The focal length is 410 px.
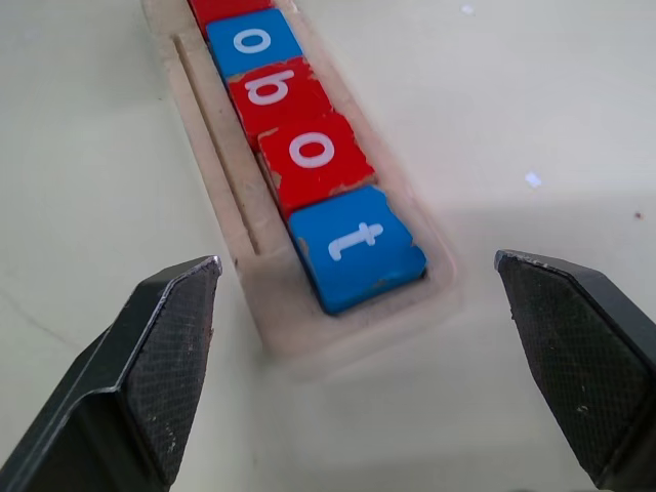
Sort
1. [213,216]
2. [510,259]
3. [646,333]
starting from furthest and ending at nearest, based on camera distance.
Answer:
[213,216] → [510,259] → [646,333]

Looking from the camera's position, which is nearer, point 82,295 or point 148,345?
point 148,345

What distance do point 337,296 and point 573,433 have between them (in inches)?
2.31

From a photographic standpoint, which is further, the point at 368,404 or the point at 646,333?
the point at 368,404

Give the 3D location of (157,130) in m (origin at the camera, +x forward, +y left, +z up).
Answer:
(0.146, 0.060, 0.042)

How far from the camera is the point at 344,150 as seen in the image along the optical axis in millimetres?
126

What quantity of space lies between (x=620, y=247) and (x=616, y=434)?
78mm

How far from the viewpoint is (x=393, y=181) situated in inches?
5.32

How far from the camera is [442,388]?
0.10m

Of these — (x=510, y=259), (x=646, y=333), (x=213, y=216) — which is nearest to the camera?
(x=646, y=333)

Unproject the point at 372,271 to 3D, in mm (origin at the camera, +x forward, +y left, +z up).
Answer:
(110, -14, -7)

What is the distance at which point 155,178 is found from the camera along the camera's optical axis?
13.7 cm

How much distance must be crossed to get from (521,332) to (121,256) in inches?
4.45

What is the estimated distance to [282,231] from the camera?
0.404ft

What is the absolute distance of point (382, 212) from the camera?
0.12 meters

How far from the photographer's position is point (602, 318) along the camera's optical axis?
0.07 meters

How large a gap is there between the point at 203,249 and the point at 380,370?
6.3 centimetres

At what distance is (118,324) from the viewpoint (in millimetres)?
66

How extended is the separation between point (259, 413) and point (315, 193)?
0.06 meters

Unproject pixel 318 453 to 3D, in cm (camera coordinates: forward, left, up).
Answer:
(9.8, 0.1, -5.1)

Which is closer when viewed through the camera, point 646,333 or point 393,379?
point 646,333

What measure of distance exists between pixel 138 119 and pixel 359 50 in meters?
0.09

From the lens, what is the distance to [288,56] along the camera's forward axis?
14.9 cm
